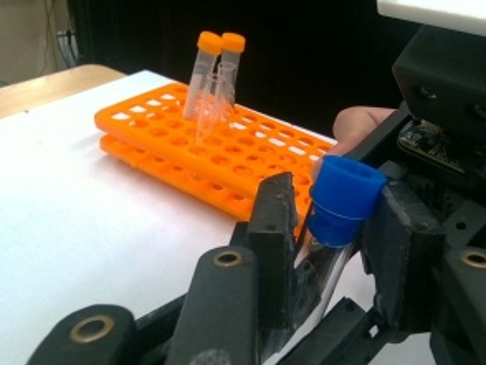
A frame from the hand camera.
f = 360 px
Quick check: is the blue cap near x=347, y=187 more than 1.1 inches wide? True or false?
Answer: False.
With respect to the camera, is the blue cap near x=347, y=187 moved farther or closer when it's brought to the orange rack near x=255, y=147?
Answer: farther
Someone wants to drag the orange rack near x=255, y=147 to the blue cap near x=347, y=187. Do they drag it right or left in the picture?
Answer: right
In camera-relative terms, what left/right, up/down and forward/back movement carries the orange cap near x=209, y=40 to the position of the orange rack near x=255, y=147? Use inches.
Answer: 1.4 right / 3.5 down / 1.3 forward
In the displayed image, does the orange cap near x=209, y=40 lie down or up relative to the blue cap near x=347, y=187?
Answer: up
